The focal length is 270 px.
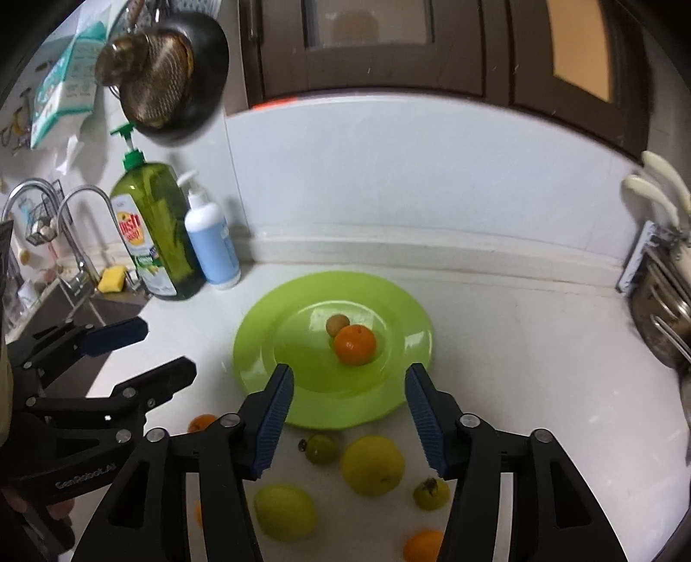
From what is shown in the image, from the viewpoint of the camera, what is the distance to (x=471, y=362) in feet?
0.883

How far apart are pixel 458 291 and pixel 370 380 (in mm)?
191

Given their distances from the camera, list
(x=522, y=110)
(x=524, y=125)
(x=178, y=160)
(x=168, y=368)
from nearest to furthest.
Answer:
1. (x=168, y=368)
2. (x=524, y=125)
3. (x=522, y=110)
4. (x=178, y=160)

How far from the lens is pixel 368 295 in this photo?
342mm

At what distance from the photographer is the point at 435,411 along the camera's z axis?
82 mm

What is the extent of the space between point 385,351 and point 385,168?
0.762ft

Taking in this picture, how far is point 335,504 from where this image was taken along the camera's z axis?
17.1 cm

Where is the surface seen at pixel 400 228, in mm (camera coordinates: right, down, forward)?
(75, -102, 379)

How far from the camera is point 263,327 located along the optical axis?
12.12 inches

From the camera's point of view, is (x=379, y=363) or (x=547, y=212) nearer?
(x=379, y=363)

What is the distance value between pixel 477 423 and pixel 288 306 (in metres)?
0.291

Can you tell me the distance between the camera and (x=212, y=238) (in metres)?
0.329

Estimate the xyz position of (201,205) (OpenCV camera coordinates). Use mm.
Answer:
(-203, -125, 309)

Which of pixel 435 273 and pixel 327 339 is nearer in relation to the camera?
pixel 327 339

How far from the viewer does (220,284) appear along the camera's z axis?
0.378 m

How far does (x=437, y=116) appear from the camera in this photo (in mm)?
261

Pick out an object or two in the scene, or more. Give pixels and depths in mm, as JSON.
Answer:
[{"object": "green plate", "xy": [268, 346], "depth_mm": 294}]

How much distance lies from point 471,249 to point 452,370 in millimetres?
193
